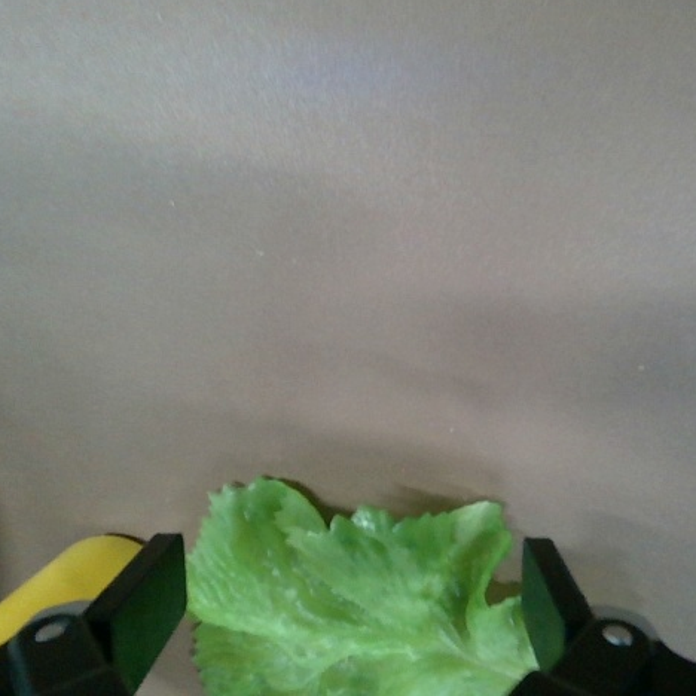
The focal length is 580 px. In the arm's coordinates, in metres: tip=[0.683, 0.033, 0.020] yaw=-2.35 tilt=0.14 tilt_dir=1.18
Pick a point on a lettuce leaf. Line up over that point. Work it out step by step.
Lettuce leaf: pixel (360, 606)
Going straight down, the gripper lands at: (360, 545)
Gap right in the picture ≈ -0.001 m
Gap up in the picture ≈ -0.023 m
Picture right, in the arm's axes = (cos(yaw), sin(yaw)) = (cos(-2.35), sin(-2.35)) = (-0.703, -0.711)
Picture up, in the arm's axes = (-sin(yaw), cos(yaw)) = (0.711, -0.703)
Move = gap right × picture right + gap up × picture up = -0.001 × (-0.703, -0.711) + (-0.023) × (0.711, -0.703) = (-0.016, 0.017) m
Goal = tip + move = (0.683, 0.033) + (-0.016, 0.017) = (0.667, 0.050) m
Distance to move = √((-0.016)² + 0.017²) = 0.023 m
Lined up to begin with (within 0.02 m)? 0.023 ≥ 0.02, so no
